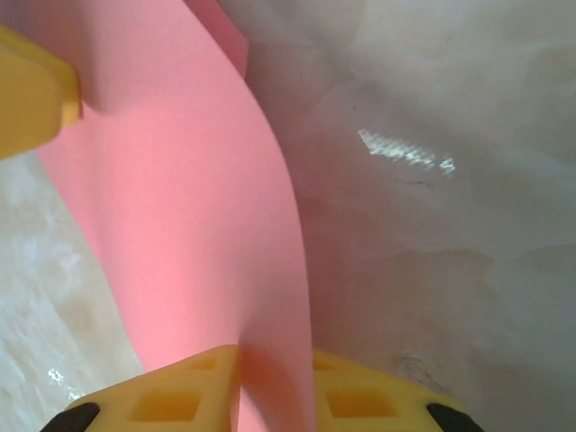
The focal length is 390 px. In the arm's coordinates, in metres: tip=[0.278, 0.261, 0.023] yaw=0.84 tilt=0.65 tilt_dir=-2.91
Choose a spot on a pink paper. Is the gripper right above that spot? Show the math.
Pink paper: pixel (169, 174)
Going straight down, the gripper lands at: (265, 363)
Offset right in the picture ≈ -0.029 m
Offset up in the picture ≈ 0.046 m
Picture right, in the arm's axes = (cos(yaw), sin(yaw)) = (cos(0.84), sin(0.84)) = (0.667, 0.745)
Picture up, in the arm's axes = (-sin(yaw), cos(yaw)) = (-0.745, 0.667)
Move = offset right × picture right + offset up × picture up = -0.029 × (0.667, 0.745) + 0.046 × (-0.745, 0.667) = (-0.054, 0.009) m
Target = tip + move = (0.278, 0.261) + (-0.054, 0.009) = (0.224, 0.270) m
Length of the move = √((-0.054)² + 0.009²) = 0.055 m
Lined up (within 0.02 m)? 0.055 ≥ 0.02, so no
